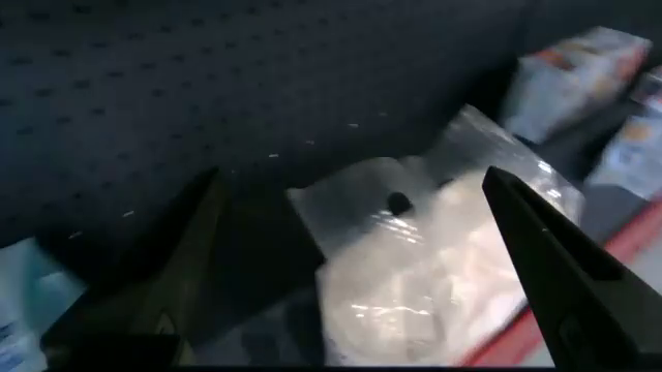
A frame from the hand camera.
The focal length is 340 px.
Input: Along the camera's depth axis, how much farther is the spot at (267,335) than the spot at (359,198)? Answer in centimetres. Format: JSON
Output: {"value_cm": 13.4}
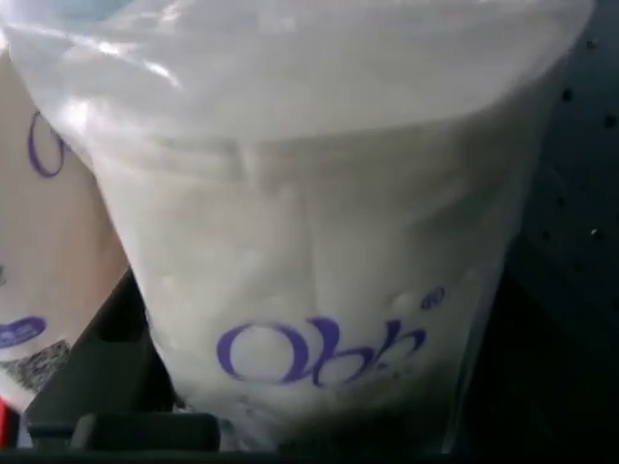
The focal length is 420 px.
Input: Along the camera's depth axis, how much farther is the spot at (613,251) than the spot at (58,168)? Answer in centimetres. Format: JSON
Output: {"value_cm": 8.1}
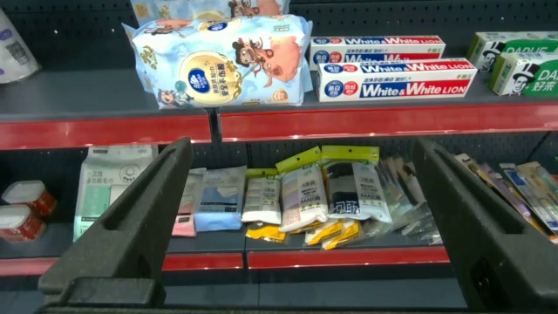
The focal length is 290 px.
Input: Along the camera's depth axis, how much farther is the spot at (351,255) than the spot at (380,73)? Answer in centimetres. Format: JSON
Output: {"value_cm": 31.6}
